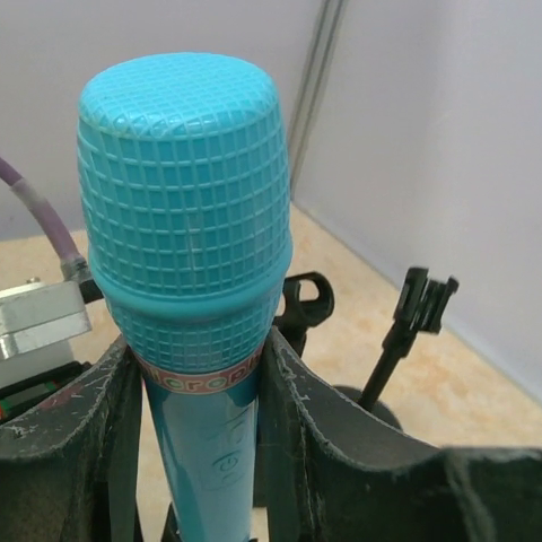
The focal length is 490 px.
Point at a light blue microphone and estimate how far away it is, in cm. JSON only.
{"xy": [186, 213], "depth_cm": 8.5}
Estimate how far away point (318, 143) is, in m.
0.894
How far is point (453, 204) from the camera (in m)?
0.694
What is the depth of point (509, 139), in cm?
61.5
